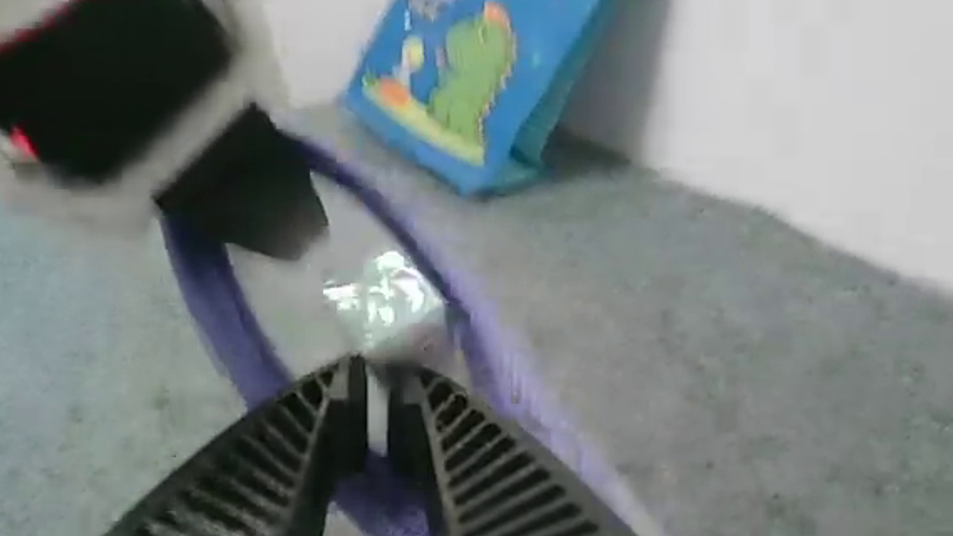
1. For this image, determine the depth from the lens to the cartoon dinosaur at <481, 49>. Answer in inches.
That's 21 inches.
